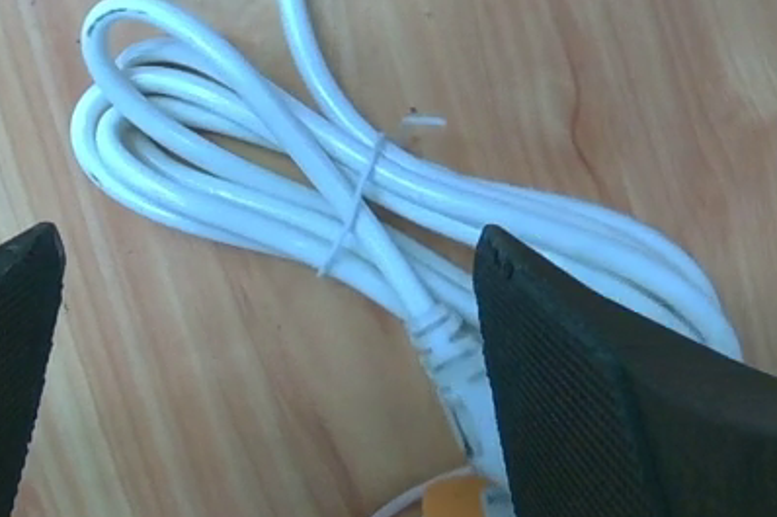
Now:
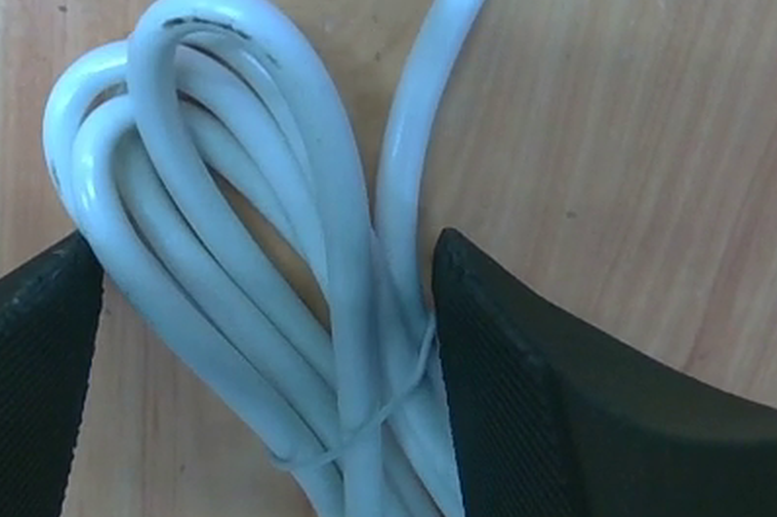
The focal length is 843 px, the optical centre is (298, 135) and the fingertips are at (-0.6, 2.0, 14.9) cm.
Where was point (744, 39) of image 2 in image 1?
out of view
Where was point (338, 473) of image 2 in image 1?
[366, 259]
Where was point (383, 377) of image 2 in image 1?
[342, 163]
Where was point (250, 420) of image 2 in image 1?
[291, 254]
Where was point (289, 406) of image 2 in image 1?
[309, 234]
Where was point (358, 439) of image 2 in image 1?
[358, 221]
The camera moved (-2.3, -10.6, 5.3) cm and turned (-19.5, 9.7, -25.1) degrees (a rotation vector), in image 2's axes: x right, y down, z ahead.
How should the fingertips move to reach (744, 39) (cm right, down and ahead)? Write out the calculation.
Match in image 1: out of view, so can't triangulate
Depth ≈ 13.8 cm
Right of the camera = (x - centre x) · depth / focal length = (744 - 298) · 13.8 / 843 = 7.3 cm
Down from the camera = (y - centre y) · depth / focal length = (39 - 135) · 13.8 / 843 = -1.6 cm
From the fingertips = (right, down, depth) - fingertips = (7.3, -1.6, 13.8) - (-0.6, 2.0, 14.9) = (7.9, -3.6, -1.1) cm
Between the fingers? no
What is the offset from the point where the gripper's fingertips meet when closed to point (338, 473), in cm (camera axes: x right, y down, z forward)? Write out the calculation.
Match in image 1: (366, 259)
Lens distortion: small
Without the rotation = (366, 259) rotated by (19.5, -9.7, 25.1) degrees = (230, -36)
Disparity in y = -36 - 473 = -509 px
Pixels from centre = -36 - 135 = -171 px
Depth = (focal length · move down - pixels from centre · move ahead) / disparity = (843 · (-10.6) - (-171) · 5.3) / (-509) = (-8935.8 - (-906.3)) / (-509) = -8029.5 / (-509) = 15.8 cm
Right of the camera = (x - centre x) · depth / focal length = (338 - 298) · 15.8 / 843 = 0.7 cm
Down from the camera = (y - centre y) · depth / focal length = (473 - 135) · 15.8 / 843 = 6.3 cm
From the fingertips = (right, down, depth) - fingertips = (0.7, 6.3, 15.8) - (-0.6, 2.0, 14.9) = (1.3, 4.3, 0.9) cm
Between the fingers? no
